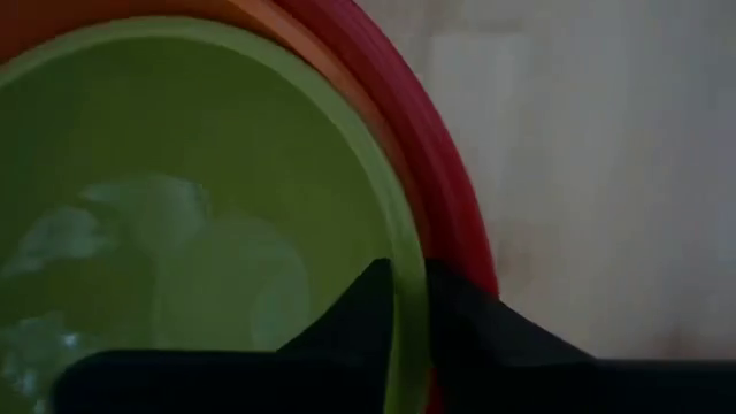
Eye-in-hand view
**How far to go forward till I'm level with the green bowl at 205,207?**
1.7 inches.

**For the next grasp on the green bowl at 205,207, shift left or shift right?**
The green bowl at 205,207? left.

